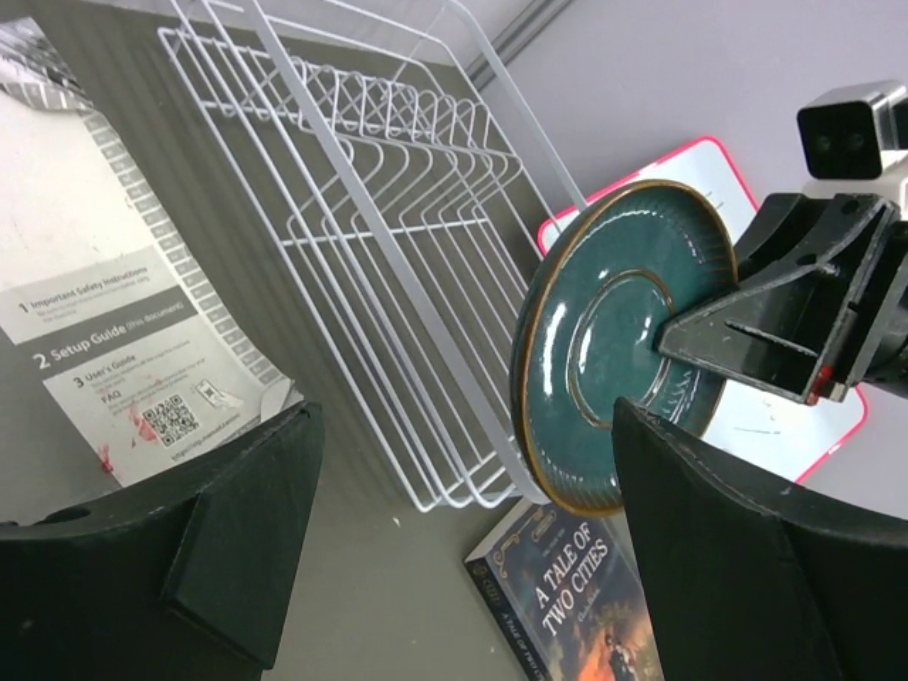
What's the depth of the teal plate at 647,254 in this frame? (Unit: centimeters)

23.2 centimeters

How much reach is still needed along the approach axis to get level with the rack at 371,155? (Unit: centimeters)

37.0 centimeters

hmm, the teal plate at 647,254... left of my hand or right?

right

Which way to the rack at 371,155 from the tool tip, left or right?

left

